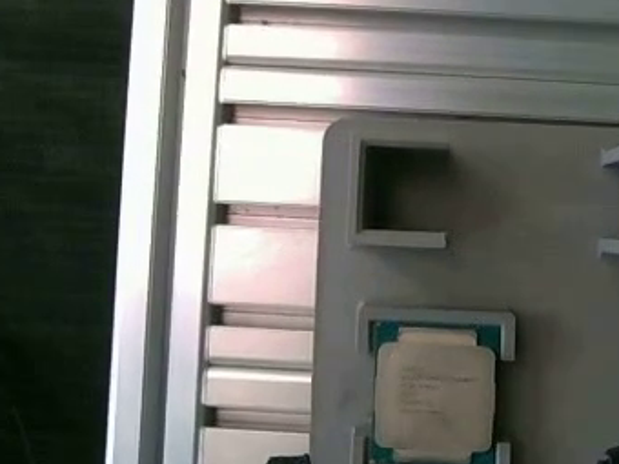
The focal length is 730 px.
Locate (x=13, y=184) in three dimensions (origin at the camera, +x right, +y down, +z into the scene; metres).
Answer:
(-0.465, -0.077, 1.217)

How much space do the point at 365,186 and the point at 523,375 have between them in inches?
3.84

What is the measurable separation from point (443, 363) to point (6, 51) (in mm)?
1148

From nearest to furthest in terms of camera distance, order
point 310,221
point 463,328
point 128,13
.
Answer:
point 463,328
point 310,221
point 128,13

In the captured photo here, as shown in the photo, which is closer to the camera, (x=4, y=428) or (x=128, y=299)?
(x=128, y=299)

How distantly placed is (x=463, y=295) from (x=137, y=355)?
0.130 metres

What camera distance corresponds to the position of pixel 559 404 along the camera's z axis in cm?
26.8

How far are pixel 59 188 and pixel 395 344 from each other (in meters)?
1.039

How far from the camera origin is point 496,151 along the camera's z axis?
27.0cm

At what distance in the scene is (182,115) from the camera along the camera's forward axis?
30.0cm

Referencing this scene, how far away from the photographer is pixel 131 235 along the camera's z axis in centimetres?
29.8

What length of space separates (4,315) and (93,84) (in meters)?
0.391

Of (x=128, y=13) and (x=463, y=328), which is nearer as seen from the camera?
(x=463, y=328)

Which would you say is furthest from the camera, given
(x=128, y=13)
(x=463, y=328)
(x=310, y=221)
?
(x=128, y=13)

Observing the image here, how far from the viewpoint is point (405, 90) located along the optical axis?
0.281 metres

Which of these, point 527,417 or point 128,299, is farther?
point 128,299

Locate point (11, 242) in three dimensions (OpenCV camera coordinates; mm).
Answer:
(-465, 15, 1216)

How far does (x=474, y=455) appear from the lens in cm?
26.2

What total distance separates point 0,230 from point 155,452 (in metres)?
1.015

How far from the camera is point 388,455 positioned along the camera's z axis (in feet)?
0.877

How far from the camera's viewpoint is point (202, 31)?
29.2 centimetres

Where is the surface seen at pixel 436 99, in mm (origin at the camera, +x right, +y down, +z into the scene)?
(50, -52, 279)

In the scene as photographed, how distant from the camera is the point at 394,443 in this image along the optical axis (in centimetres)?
26.2
